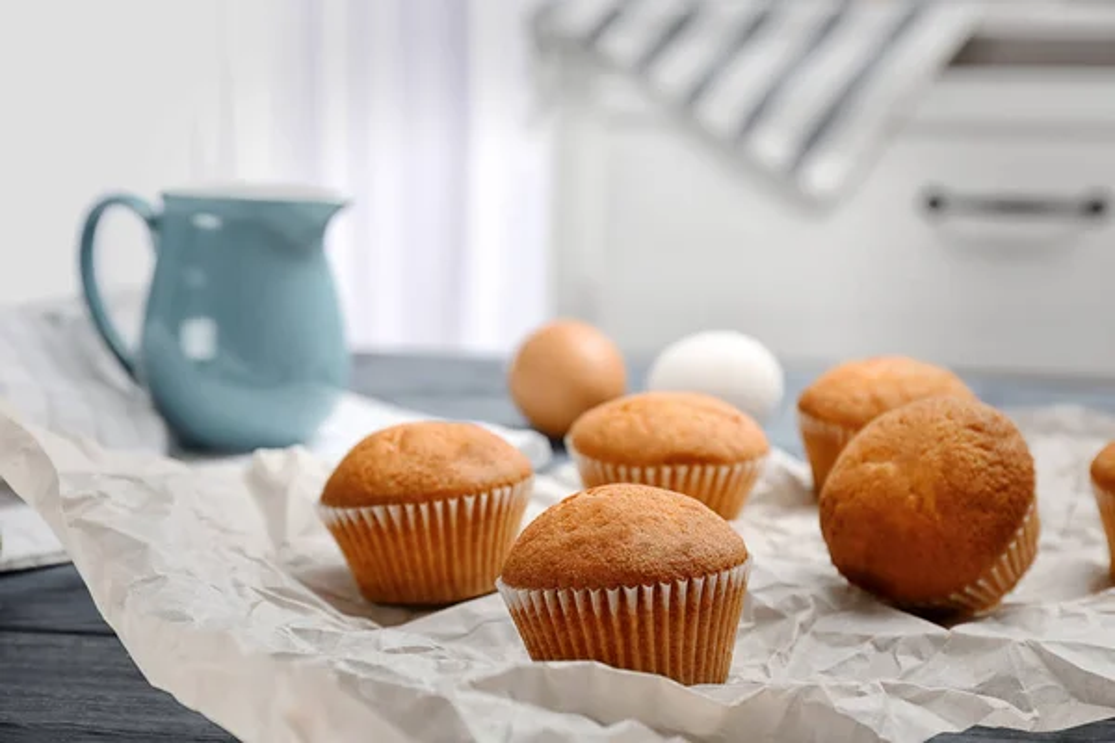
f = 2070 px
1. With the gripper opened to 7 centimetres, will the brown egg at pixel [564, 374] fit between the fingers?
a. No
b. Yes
b
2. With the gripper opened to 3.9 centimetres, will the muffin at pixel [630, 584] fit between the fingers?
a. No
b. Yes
a
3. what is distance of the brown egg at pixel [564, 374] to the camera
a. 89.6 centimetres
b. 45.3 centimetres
a
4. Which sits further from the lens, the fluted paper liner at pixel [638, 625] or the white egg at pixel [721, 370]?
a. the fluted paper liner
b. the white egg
b
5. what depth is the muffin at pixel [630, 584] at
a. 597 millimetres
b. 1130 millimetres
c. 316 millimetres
a
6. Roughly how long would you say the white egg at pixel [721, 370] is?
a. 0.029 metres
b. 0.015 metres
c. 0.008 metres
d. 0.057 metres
d
